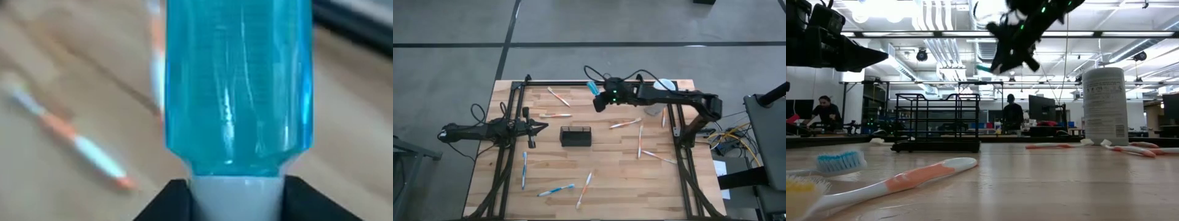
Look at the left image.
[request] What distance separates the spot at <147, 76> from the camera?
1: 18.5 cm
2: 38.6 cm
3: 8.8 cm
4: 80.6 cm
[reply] 2
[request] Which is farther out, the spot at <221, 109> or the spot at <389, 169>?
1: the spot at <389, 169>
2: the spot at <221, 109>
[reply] 1
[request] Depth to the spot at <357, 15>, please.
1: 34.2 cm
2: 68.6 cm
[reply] 1
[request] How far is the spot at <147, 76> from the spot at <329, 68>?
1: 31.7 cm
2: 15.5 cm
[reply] 2
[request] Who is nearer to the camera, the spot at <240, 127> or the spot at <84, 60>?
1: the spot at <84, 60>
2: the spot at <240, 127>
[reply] 2
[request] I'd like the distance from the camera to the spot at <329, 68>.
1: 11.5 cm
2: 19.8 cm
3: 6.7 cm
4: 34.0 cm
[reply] 4
